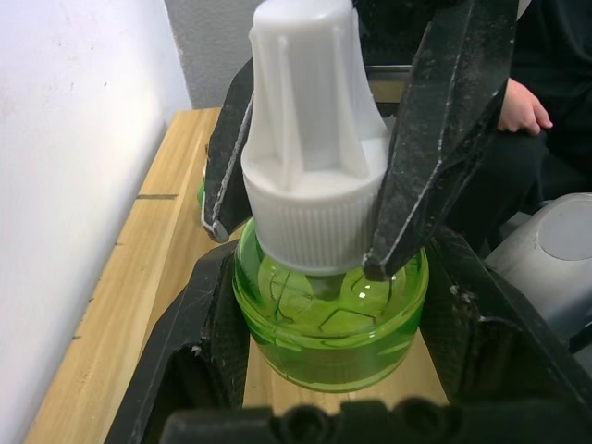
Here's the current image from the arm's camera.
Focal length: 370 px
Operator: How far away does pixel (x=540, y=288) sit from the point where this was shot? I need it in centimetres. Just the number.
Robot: 28
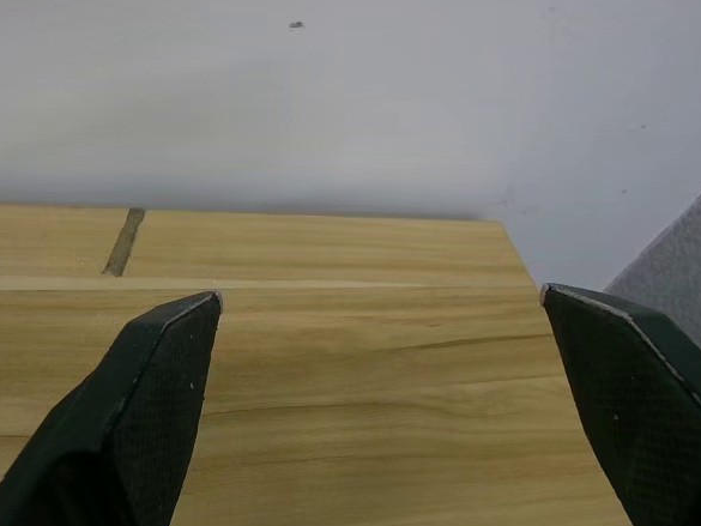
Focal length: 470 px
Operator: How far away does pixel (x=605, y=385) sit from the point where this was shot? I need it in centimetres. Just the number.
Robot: 8
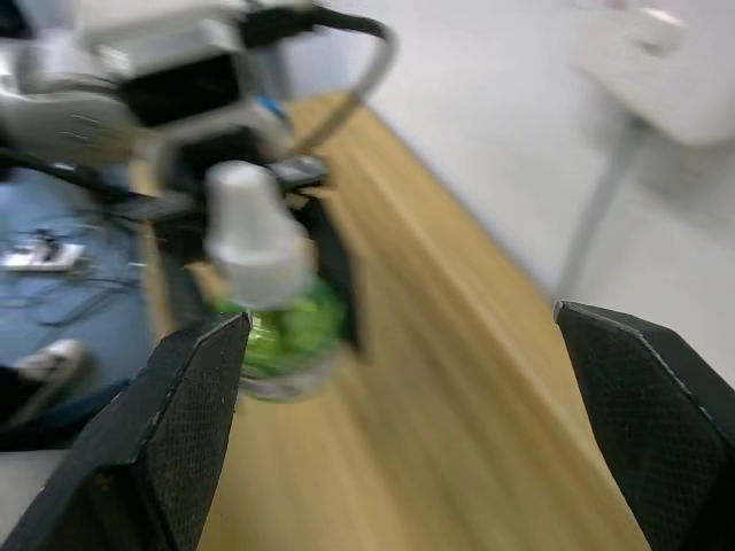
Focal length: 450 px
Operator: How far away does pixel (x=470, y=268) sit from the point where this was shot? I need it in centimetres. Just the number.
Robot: 39
